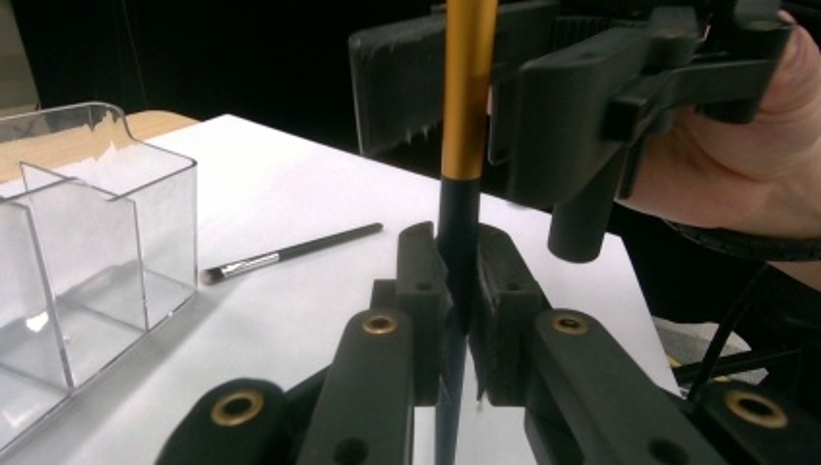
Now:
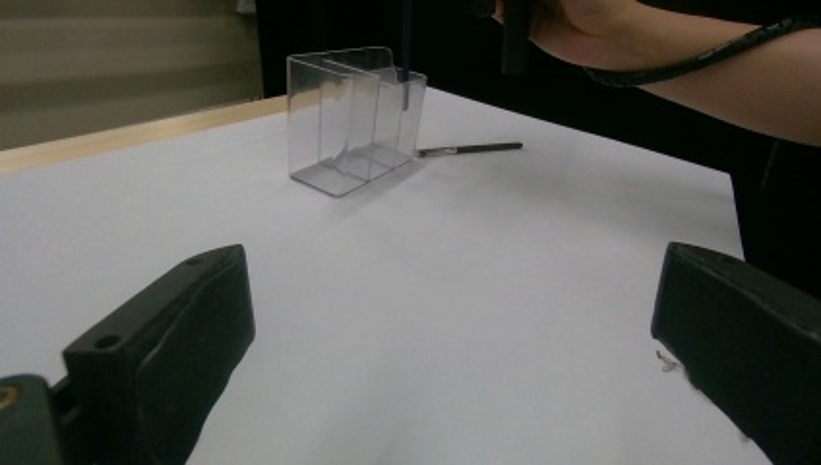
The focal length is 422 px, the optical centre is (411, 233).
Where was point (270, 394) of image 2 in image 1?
out of view
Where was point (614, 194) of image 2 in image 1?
hidden
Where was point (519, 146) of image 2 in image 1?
[378, 228]
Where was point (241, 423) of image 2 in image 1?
out of view
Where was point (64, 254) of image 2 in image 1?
out of view
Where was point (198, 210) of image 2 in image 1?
out of view
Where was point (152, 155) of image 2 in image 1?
out of view
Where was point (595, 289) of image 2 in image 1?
out of view
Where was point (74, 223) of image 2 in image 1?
out of view
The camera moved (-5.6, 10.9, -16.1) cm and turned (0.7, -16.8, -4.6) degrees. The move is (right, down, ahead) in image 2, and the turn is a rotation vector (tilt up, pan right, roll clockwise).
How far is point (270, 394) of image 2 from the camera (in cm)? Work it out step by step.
In image 1: out of view, so can't triangulate
Estimated depth ≈ 19.1 cm
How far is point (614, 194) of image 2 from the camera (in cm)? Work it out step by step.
In image 1: hidden, so can't triangulate
Estimated depth ≈ 44.1 cm
